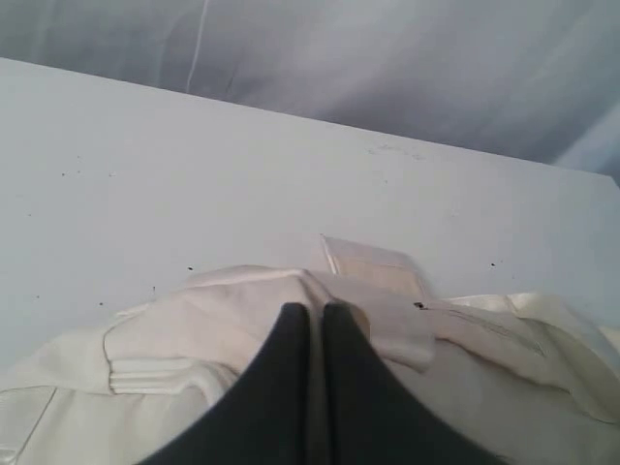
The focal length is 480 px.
Prompt: the camera and the spot at pixel (172, 35) more than 1000 millimetres apart? Reply YES or NO.
Response: NO

Prompt: I'd like the distance from the camera to the spot at pixel (117, 319).
Response: 331 millimetres

Prompt: I'm wondering how far the spot at pixel (242, 420) is from the spot at pixel (324, 367).
Response: 30 millimetres

Prompt: Along the viewing direction, how far away is the spot at pixel (148, 126)?
Response: 472 millimetres

Prompt: How far from the camera would you say the spot at pixel (242, 420) is?
Response: 69 millimetres

Prompt: Is the spot at pixel (511, 287) out past 900 millimetres from the camera? Reply YES or NO.
Response: NO

Prompt: Which is more close to camera, the spot at pixel (250, 237) or the spot at pixel (324, 367)?
Response: the spot at pixel (324, 367)

